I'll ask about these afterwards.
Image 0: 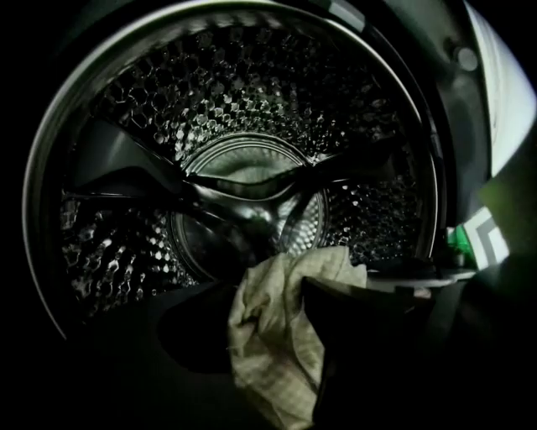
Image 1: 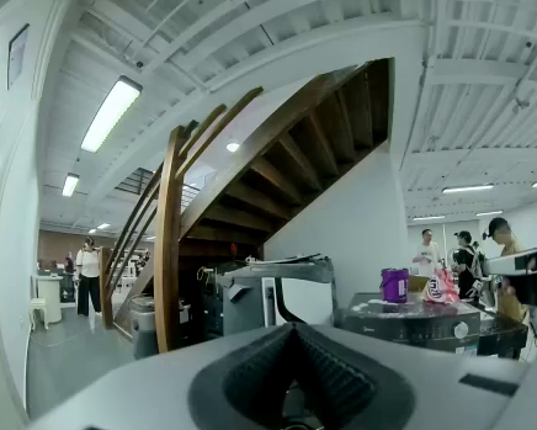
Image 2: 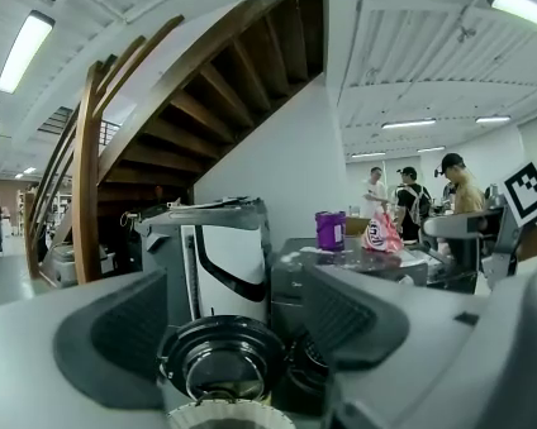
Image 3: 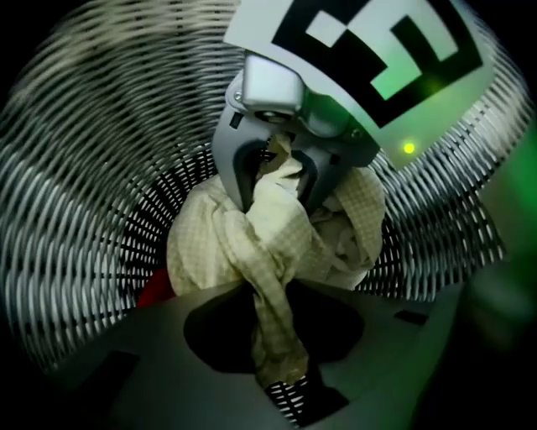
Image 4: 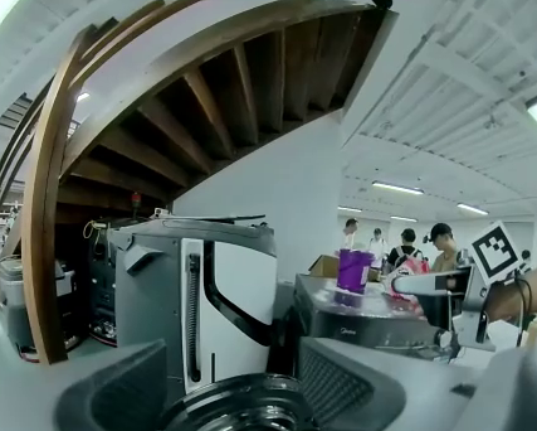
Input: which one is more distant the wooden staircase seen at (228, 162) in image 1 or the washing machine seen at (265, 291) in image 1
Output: The wooden staircase
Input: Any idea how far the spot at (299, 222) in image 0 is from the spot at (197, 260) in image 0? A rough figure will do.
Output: 0.35 metres
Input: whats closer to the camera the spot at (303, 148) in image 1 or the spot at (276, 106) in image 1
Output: The spot at (276, 106) in image 1
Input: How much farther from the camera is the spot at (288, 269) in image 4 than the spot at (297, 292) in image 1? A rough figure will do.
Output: 0.94 metres
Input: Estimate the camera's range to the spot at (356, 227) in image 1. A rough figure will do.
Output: 1.95 metres
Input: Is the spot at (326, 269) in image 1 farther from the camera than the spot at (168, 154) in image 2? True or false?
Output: False
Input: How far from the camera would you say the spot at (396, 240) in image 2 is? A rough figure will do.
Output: 0.76 metres
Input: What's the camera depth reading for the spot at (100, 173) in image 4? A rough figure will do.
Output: 0.94 metres
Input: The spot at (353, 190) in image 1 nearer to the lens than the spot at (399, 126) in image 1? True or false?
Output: False
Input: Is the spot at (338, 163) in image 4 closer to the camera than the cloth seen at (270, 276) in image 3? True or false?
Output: False
